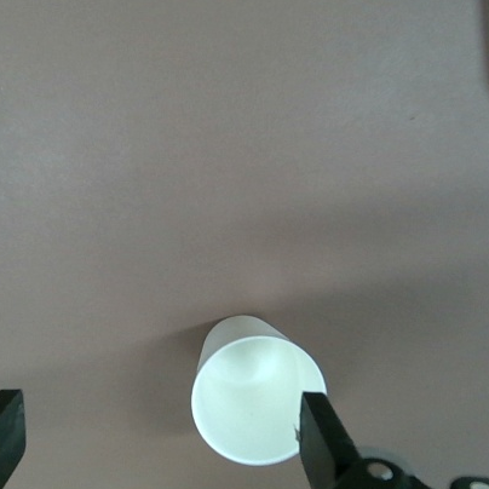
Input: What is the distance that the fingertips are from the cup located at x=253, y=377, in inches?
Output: 7.7 inches
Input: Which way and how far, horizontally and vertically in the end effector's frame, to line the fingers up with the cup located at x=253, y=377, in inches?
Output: right: 2.2 inches and down: 2.2 inches
